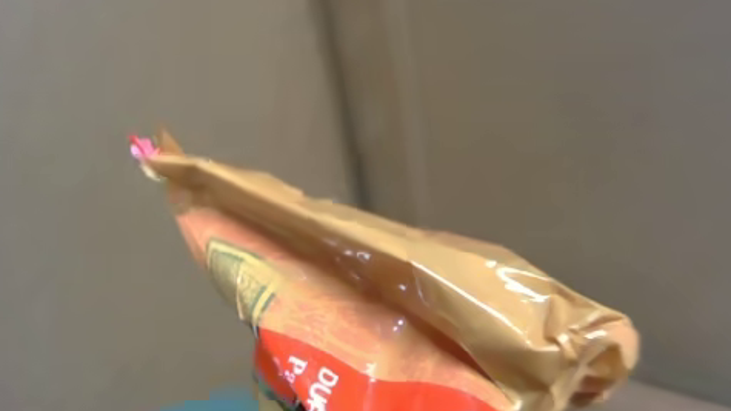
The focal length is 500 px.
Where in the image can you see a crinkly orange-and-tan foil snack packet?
[388, 304]

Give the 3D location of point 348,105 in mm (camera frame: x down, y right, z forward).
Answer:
(-121, -21, 615)

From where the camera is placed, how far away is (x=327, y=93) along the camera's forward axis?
59.6 centimetres

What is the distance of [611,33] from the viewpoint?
0.417 metres

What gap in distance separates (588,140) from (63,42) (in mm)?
434

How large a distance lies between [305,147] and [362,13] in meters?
0.155

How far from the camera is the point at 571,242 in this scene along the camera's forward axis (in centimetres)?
53.3

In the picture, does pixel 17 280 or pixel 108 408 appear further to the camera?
pixel 108 408

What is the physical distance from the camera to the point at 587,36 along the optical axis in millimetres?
428

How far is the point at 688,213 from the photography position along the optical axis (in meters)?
0.450

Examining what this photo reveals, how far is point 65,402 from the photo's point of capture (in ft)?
1.188

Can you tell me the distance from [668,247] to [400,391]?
0.494m

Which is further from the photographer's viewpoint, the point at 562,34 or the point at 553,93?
the point at 553,93

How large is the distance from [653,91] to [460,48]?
0.571ft

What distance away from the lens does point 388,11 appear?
0.515 metres

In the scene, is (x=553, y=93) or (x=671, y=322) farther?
(x=671, y=322)

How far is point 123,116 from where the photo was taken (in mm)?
381

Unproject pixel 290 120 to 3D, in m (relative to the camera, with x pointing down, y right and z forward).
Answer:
(-0.091, -0.082, 0.549)
